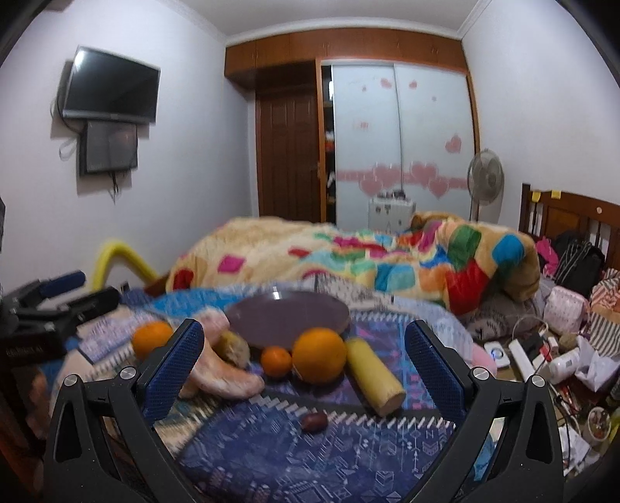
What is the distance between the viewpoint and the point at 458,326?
0.497 m

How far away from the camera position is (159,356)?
7.6 cm

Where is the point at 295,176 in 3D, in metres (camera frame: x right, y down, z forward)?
(-0.089, -0.970, 2.774)

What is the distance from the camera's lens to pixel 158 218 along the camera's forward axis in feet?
4.817

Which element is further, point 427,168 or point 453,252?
point 427,168

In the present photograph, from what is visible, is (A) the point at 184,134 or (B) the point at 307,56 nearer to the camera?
(A) the point at 184,134

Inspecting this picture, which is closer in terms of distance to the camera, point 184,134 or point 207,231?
point 184,134

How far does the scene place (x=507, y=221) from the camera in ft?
4.390

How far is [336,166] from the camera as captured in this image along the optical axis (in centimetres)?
210.4

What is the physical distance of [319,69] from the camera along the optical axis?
177.6cm

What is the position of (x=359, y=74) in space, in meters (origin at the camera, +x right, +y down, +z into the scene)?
(0.543, -1.740, 1.757)

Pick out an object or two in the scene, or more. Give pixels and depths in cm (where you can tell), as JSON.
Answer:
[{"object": "yellow oblong fruit", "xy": [374, 375], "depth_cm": 21.3}, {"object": "wooden headboard", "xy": [574, 221]}, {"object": "small tangerine", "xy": [275, 361], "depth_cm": 24.7}, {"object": "small dark red fruit", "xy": [314, 421], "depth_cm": 18.0}, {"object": "purple plate", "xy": [289, 317], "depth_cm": 38.4}]

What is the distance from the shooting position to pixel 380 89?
1.758m

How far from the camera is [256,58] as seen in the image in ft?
6.036

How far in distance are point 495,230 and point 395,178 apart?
1.623 metres

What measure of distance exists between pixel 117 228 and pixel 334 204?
6.030ft

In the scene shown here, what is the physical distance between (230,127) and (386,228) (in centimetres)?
196.5

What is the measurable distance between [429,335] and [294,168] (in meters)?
2.882
